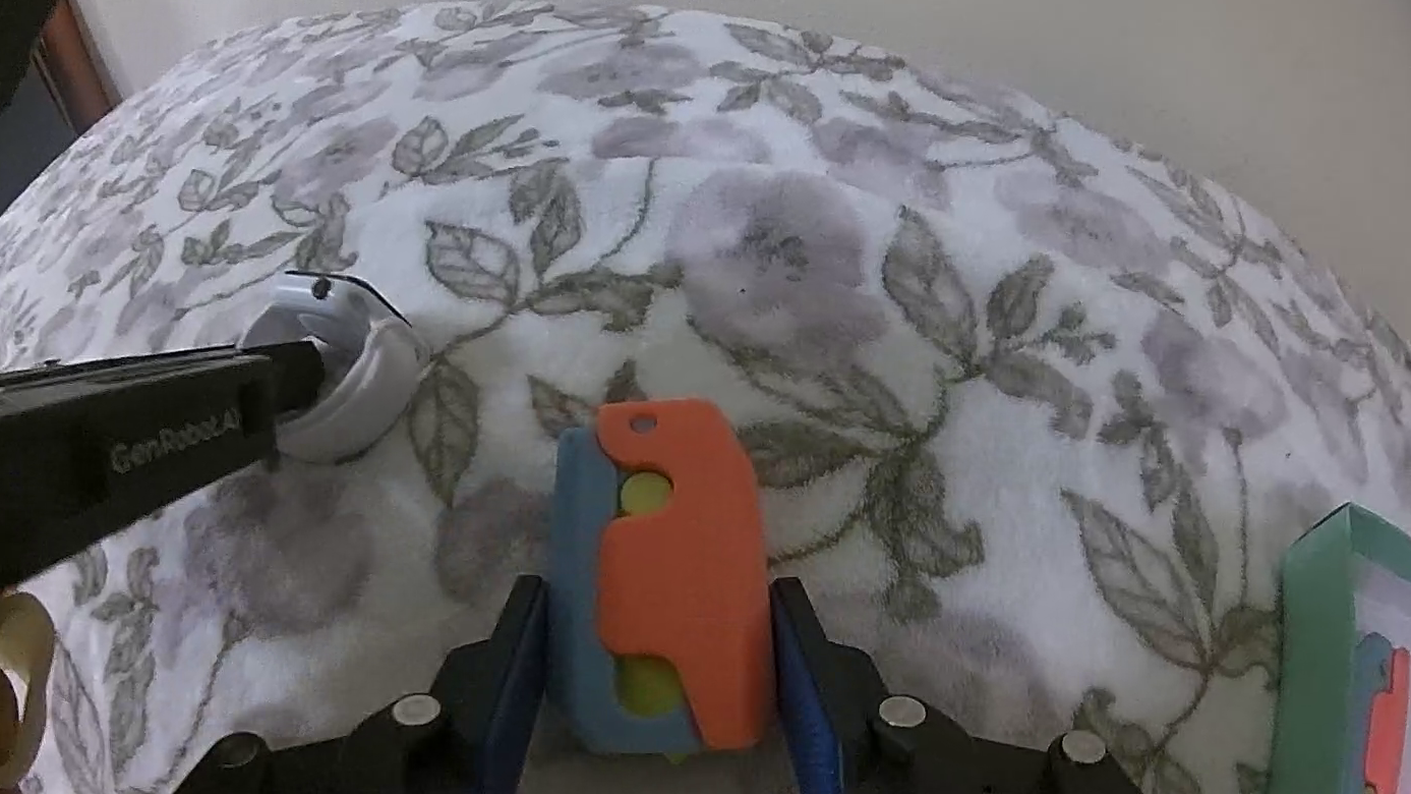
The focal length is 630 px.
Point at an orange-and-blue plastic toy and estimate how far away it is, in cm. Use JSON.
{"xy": [659, 594], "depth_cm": 10.7}
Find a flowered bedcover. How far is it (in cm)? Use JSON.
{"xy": [1044, 397], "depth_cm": 14.8}
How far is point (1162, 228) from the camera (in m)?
0.186
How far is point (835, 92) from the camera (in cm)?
24.0
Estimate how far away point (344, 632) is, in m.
0.128
